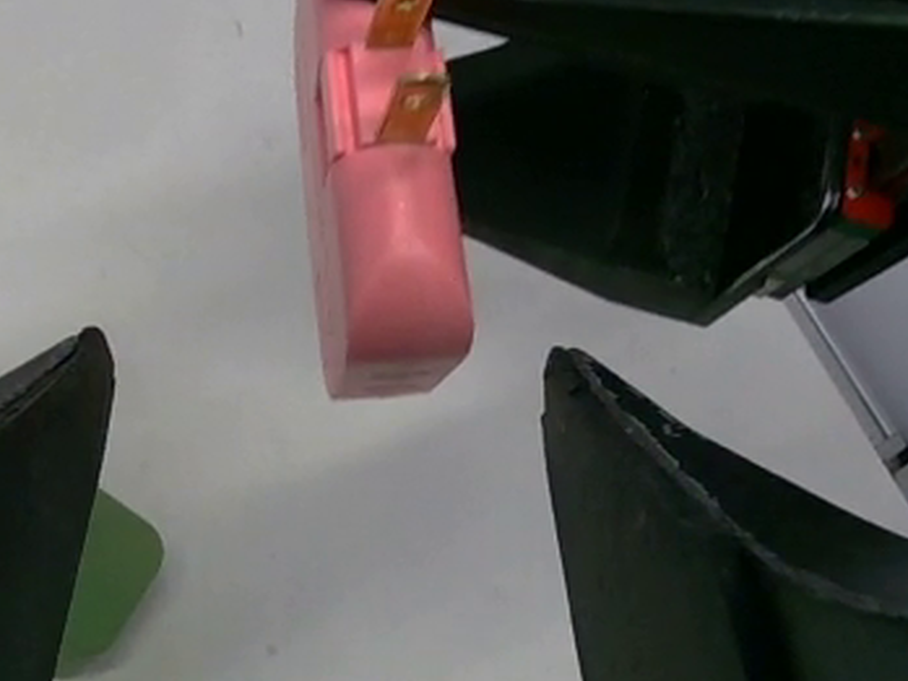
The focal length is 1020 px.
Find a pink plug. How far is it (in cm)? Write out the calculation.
Pixel: (373, 84)
Edge pixels: (364, 1), (402, 394)
Apparent span = sqrt((402 - 364)**2 + (394 - 1)**2) = 395 px
True span ~ 5.2 cm
Distance = focal length * true span / apparent span = 1020 * 5.2 / 395 = 13.4 cm
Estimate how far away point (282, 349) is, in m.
0.408
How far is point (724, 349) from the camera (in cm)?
55.8
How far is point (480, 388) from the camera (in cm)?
45.0
